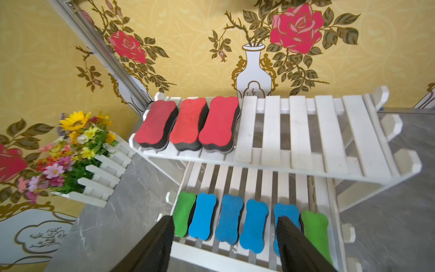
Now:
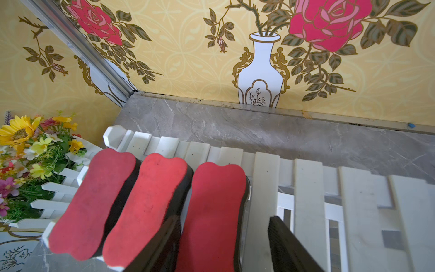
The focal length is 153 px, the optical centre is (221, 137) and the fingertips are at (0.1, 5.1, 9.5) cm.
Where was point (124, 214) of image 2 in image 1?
[177, 123]
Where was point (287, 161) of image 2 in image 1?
[262, 99]
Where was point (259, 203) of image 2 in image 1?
[245, 118]
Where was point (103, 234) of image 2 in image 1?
[163, 133]
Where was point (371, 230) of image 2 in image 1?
[302, 118]
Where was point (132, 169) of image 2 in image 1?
[174, 109]
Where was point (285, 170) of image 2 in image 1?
[260, 102]
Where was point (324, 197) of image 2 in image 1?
[280, 110]
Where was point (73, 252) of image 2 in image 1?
[148, 140]
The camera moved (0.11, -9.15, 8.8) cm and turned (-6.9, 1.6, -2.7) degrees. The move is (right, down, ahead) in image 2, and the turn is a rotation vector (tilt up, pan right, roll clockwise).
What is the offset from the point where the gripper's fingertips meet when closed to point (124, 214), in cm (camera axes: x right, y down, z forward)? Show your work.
Match in image 1: (177, 123)
Lens distortion: small
With the camera's turn undone = (177, 123) rotated by (6.9, -1.6, 2.7) degrees = (173, 102)
Shift in y = 102 − 214 = -112 px
Pixels from centre = 102 − 137 = -35 px
Depth = (focal length × move down − pixels from centre × move ahead) / shift = (153 × (-9.15) − (-35) × 8.8) / (-112) = (-1399.95 − (-308)) / (-112) = -1091.95 / (-112) = 9.7 cm
Right of the camera ≈ -6.2 cm
Down from the camera ≈ 4.6 cm
From the fingertips = (right, down, depth) − fingertips = (-6.2, 4.6, 9.7) − (0.1, 5.1, 9.5) = (-6.3, -0.5, 0.2) cm
Between the fingers? no
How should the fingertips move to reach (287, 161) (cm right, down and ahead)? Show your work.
Match in image 1: (262, 99)
Lens distortion: small, but non-square pixels can throw off triangulation
Depth by eye ≈ 12.2 cm
Right of the camera = (x − centre x) × depth / focal length = (287 − 221) × 12.2 / 153 = 5.3 cm
Down from the camera = (y − centre y) × depth / focal length = (161 − 137) × 12.2 / 153 = 1.9 cm
From the fingertips = (right, down, depth) − fingertips = (5.3, 1.9, 12.2) − (0.1, 5.1, 9.5) = (5.2, -3.2, 2.7) cm
Between the fingers? no
